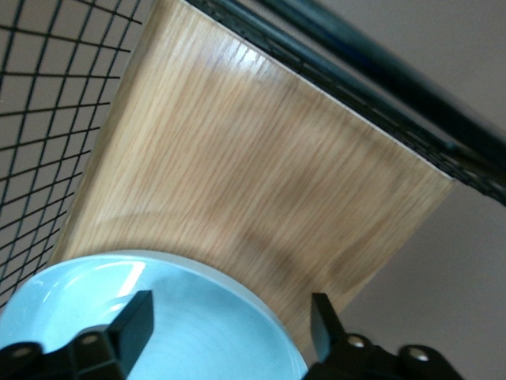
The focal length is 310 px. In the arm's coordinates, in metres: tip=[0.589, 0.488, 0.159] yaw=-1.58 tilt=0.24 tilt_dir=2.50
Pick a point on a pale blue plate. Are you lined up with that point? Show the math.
Pale blue plate: pixel (217, 332)
Spot straight below the gripper: (234, 302)
Offset right in the picture ≈ -0.011 m
Offset up in the picture ≈ -0.020 m
Picture right, in the arm's axes = (cos(yaw), sin(yaw)) = (cos(-1.58), sin(-1.58)) = (-0.009, -1.000)
Picture up, in the arm's axes = (-sin(yaw), cos(yaw)) = (1.000, -0.009)
Move = offset right × picture right + offset up × picture up = -0.011 × (-0.009, -1.000) + (-0.020) × (1.000, -0.009) = (-0.020, 0.011) m
New position = tip + move = (0.589, 0.488) + (-0.020, 0.011) = (0.569, 0.499) m
Distance to move = √((-0.020)² + 0.011²) = 0.023 m
Lined up (within 0.02 m)? 0.023 ≥ 0.02, so no
